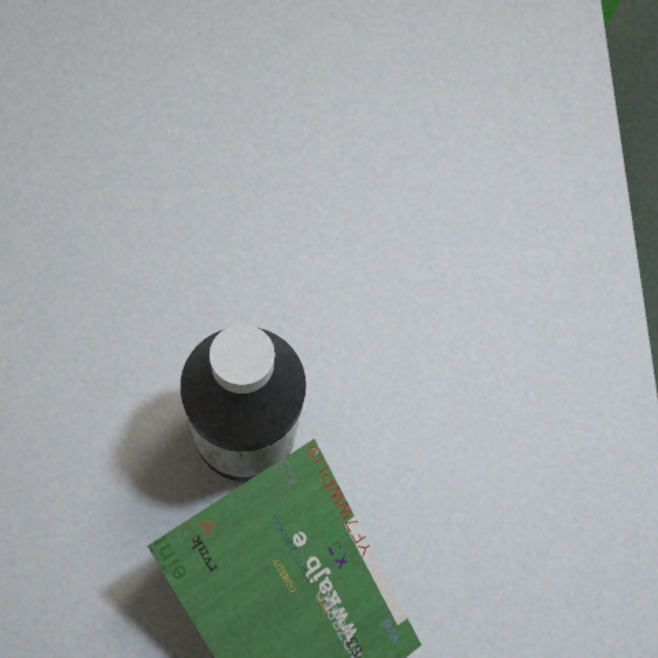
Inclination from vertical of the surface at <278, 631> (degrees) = 59°
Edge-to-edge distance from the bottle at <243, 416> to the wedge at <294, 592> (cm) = 0.8 cm
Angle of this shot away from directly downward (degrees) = 25°
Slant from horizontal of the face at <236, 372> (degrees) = 0°
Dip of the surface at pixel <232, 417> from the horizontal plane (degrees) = 54°
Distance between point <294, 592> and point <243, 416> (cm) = 10.9 cm
